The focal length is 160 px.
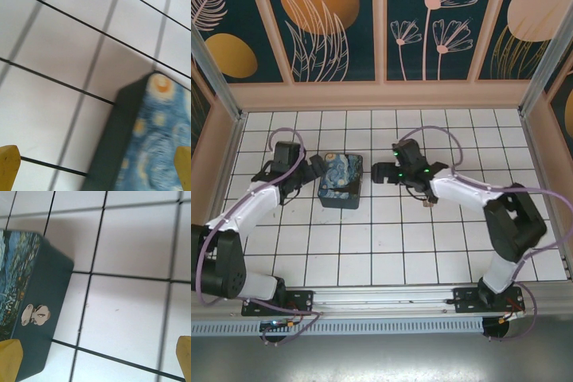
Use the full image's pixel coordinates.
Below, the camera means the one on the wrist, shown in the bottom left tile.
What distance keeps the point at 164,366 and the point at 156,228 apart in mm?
161

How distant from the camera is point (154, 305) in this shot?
0.179 meters

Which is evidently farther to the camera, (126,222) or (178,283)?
(126,222)

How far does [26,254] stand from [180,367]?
0.197m

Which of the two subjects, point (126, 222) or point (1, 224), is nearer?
point (126, 222)

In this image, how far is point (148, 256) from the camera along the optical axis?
0.634 feet

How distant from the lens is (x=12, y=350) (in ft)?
0.276

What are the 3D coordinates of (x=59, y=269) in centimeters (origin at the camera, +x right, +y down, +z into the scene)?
(-4.6, -2.1, 19.8)

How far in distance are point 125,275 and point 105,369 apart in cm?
11.5

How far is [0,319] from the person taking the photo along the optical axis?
0.160 meters

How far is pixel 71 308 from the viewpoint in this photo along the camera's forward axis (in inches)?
8.52

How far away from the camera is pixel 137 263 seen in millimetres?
196

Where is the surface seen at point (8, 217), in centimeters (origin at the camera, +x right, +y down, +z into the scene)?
(-17.2, -13.6, 31.0)

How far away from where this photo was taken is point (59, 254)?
19.2cm

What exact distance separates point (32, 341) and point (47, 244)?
0.110m

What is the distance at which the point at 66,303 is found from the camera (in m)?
0.221

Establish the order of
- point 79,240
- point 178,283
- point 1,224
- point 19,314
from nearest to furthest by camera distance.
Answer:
point 19,314
point 178,283
point 79,240
point 1,224
